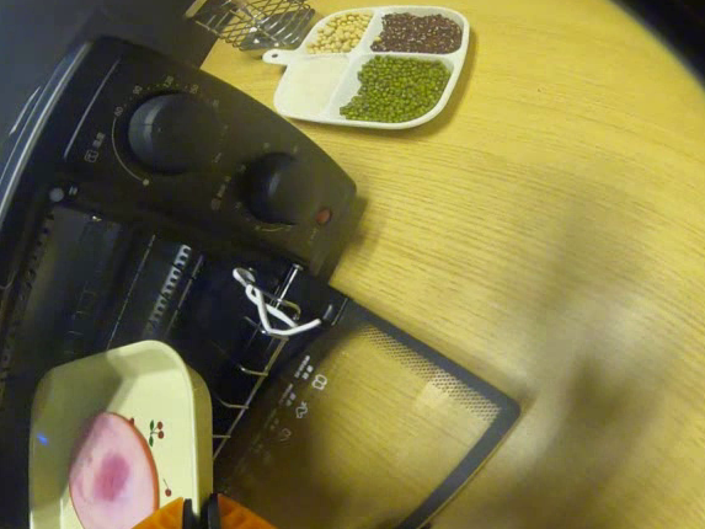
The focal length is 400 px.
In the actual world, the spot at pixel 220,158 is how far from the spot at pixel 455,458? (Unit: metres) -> Roughly 0.171 metres.
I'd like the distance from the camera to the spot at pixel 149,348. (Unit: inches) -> Roughly 5.5 inches.
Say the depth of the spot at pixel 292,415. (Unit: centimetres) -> Roughly 19.3 centimetres.
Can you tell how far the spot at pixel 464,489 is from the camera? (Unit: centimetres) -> Roughly 16.5 centimetres.
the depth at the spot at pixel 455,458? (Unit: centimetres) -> Roughly 14.4 centimetres.
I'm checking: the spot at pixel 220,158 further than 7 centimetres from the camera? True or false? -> True.
